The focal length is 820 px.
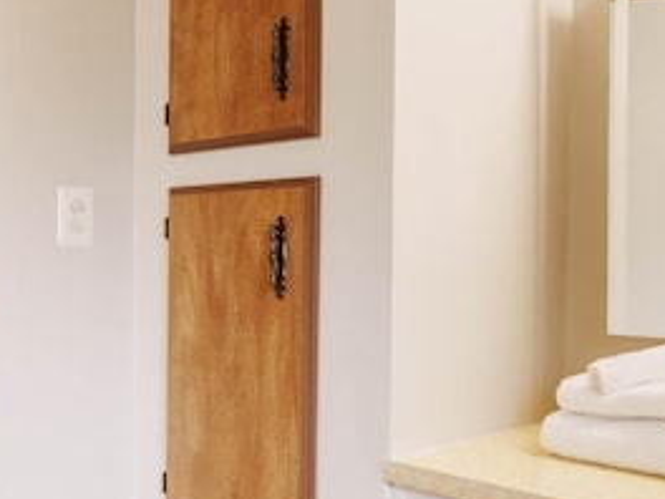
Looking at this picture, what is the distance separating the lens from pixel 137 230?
1.92 m

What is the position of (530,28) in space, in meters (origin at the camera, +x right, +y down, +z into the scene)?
(0.41, -0.45, 1.71)

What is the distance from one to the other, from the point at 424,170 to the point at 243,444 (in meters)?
0.65

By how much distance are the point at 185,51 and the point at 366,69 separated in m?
0.53

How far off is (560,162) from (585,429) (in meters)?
0.64

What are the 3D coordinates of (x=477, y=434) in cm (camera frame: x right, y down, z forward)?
(28, 36, 157)

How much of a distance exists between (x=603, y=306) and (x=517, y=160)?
374mm

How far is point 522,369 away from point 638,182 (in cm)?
45

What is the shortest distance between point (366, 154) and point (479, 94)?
11.5 inches

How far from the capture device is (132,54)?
6.32 feet

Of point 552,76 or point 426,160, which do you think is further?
point 552,76

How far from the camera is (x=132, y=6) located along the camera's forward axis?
1931 millimetres

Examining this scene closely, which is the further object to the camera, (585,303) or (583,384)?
(585,303)

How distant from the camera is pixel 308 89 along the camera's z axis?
1521mm

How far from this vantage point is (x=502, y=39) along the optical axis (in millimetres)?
1636

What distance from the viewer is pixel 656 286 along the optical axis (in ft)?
5.39

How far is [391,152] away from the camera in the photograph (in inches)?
55.3

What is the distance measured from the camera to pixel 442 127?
1494mm

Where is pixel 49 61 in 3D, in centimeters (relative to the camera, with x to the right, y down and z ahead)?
(-61, -40, 178)

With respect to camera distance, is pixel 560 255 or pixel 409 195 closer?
pixel 409 195

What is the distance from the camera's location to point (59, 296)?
5.87 feet
